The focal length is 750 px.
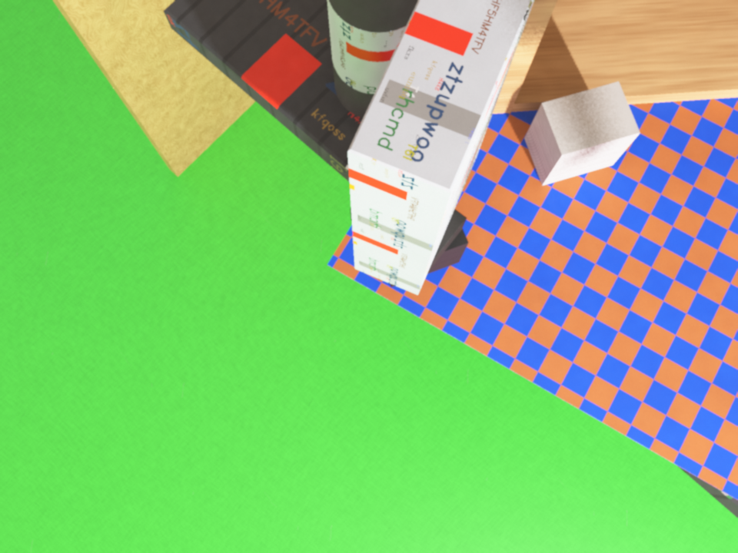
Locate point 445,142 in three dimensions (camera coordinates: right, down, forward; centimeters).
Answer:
(2.7, -4.7, 26.6)

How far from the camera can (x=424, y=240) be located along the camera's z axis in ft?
1.074

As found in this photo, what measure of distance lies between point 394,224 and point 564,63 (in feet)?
0.900

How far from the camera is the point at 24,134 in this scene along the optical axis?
51.77 inches

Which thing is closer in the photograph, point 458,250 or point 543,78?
point 458,250

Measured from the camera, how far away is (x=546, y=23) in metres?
0.425

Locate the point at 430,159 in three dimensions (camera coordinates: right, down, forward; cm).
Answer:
(2.2, -4.1, 26.4)

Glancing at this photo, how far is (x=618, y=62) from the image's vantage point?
53.1cm

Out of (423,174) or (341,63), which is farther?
(341,63)

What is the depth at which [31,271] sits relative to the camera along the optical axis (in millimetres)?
1259

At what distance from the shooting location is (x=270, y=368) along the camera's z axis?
122.3cm

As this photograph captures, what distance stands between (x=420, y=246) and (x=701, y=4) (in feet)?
1.142

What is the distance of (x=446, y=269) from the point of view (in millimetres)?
509

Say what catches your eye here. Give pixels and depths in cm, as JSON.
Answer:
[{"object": "box", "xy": [427, 131], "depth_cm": 26.7}]

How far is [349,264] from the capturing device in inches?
20.07

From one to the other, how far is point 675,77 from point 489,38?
1.016ft

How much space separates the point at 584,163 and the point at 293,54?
22.2 centimetres
